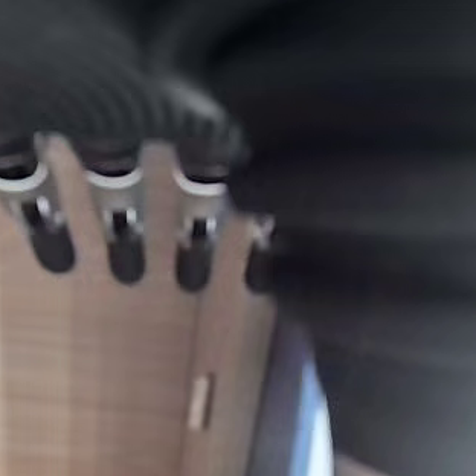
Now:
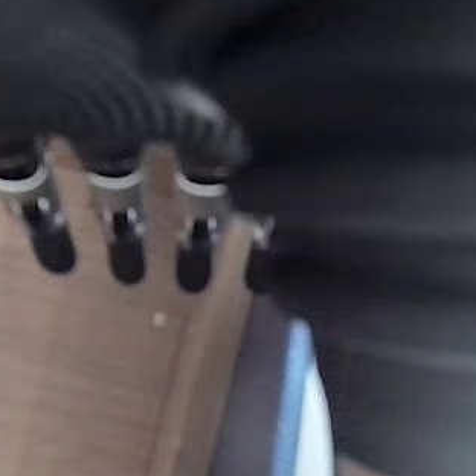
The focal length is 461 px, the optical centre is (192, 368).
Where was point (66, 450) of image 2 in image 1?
hidden
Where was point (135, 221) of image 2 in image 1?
on the gripper
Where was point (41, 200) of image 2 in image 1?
on the gripper
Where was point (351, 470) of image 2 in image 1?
on the gripper
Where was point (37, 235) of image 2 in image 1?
on the gripper
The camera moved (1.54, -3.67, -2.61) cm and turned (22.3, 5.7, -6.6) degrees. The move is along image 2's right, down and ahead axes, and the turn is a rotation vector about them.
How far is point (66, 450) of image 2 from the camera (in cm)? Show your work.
Same point in image 1: hidden, so can't triangulate
Estimated depth ≈ 53.2 cm
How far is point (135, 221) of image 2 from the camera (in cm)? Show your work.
Same point in image 1: it moves with the camera, so can't triangulate
Estimated depth ≈ 13.9 cm
